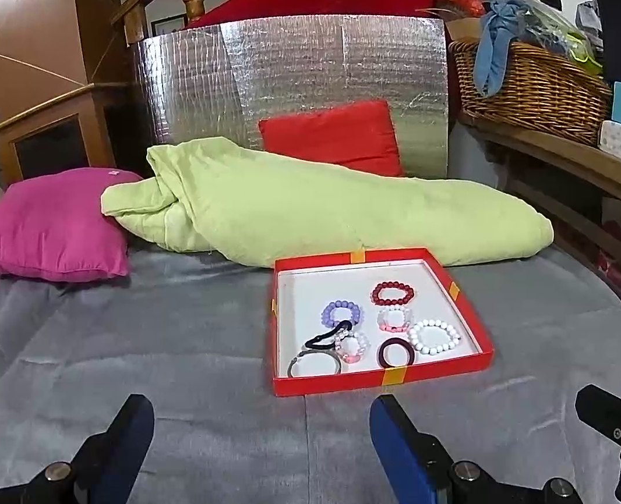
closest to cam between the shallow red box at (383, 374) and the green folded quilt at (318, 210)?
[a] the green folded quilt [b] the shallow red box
b
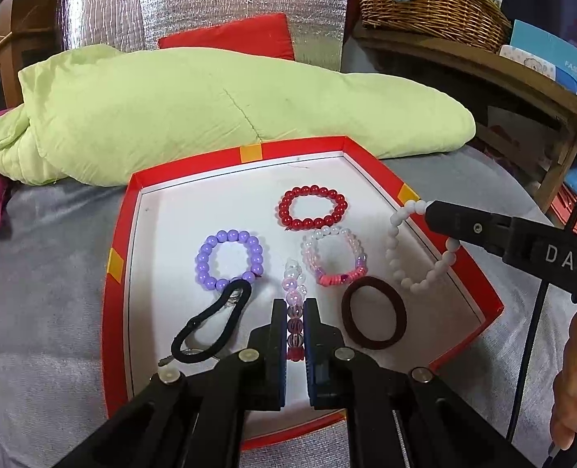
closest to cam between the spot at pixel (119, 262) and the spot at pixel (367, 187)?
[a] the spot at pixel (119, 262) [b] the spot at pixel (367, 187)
a
